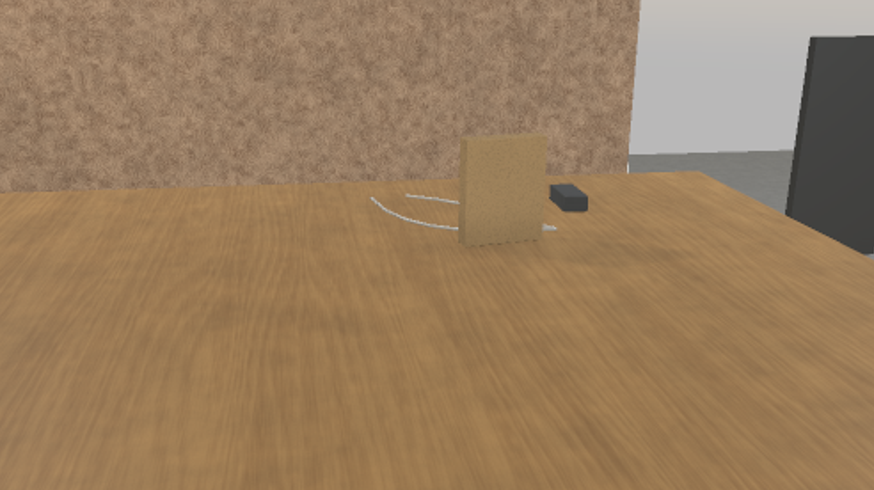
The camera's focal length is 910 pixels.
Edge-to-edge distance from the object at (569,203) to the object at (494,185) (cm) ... 10.8 centimeters
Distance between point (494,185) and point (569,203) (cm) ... 18.1 centimeters
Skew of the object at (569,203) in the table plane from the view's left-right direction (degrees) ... 81 deg
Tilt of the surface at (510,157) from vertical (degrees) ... 0 deg
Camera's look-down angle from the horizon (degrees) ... 17 deg
